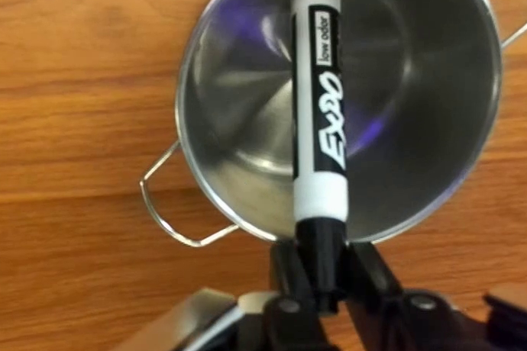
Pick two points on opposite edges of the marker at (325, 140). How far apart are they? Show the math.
Real size ≈ 1.6 cm
Endpoints: (294, 142), (345, 140)
Size in the image = √((345 - 294)² + (142 - 140)²) = 51 px
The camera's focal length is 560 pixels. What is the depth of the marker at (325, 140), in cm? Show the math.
Distance = focal length × real size / size in the image = 560 × 1.6 / 51 = 17.6 cm
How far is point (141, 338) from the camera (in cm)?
11.4
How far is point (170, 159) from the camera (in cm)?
24.9
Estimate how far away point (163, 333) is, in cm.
11.6
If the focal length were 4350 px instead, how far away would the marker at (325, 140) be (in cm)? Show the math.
Distance = focal length × real size / size in the image = 4350 × 1.6 / 51 = 136.5 cm
